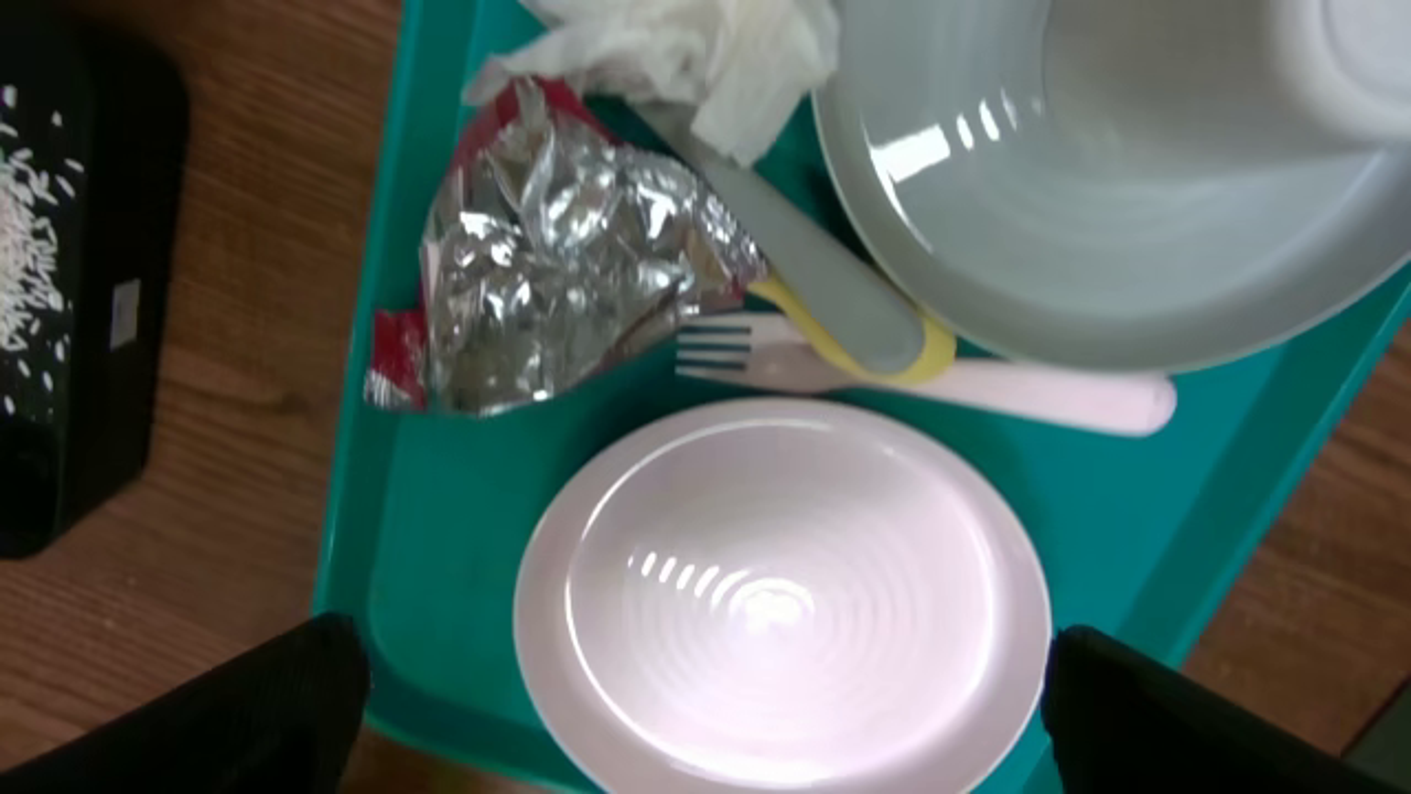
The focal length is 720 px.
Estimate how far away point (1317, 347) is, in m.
0.219
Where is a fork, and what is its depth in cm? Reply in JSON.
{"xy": [1105, 404], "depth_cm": 22.6}
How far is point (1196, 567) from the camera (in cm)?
24.1
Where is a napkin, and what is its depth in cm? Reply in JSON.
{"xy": [733, 56], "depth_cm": 17.1}
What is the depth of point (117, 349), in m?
0.237
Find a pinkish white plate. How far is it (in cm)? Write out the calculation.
Location: (781, 596)
Edge pixels: (516, 596), (1046, 596)
Size in pixels = 1046 - 516 = 530 px
True size ≈ 18.3 cm
Depth = focal length * true size / size in pixels = 720 * 18.3 / 530 = 24.9 cm
